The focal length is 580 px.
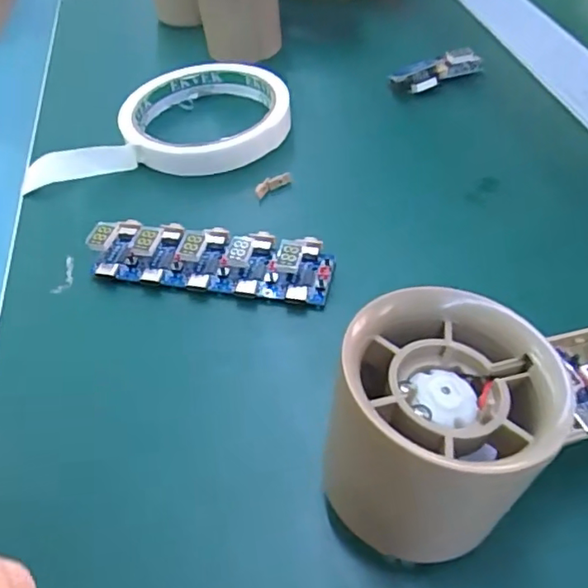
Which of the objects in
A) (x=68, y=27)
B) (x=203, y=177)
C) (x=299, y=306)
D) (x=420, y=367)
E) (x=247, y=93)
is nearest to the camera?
(x=420, y=367)

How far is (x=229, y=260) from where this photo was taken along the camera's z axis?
24.6cm

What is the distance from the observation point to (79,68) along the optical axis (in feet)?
3.698

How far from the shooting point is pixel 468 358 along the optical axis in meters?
0.160

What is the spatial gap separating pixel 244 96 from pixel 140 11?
71.6cm

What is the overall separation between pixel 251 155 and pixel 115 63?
923mm

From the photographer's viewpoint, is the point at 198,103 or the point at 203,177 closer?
the point at 203,177

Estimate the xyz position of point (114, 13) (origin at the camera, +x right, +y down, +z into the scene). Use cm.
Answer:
(-30.3, -47.4, 97.3)

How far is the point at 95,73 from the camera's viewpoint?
44.39 inches

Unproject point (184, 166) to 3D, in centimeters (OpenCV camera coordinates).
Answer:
(-5.8, -6.7, 30.4)

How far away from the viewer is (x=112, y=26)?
100.5 centimetres

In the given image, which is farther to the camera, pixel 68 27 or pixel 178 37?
pixel 68 27

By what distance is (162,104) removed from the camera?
13.72 inches

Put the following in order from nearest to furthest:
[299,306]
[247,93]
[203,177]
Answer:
[299,306]
[203,177]
[247,93]

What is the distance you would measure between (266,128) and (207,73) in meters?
0.075

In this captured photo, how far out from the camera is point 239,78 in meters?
0.346

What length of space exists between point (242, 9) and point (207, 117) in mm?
77

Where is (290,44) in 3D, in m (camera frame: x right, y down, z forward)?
(-0.003, -0.177, 0.407)

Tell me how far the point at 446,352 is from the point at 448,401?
15mm

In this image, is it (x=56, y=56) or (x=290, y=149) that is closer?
(x=290, y=149)

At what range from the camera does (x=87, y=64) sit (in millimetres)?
1119

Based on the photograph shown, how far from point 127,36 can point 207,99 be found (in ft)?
2.564

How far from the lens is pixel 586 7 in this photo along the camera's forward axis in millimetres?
1683
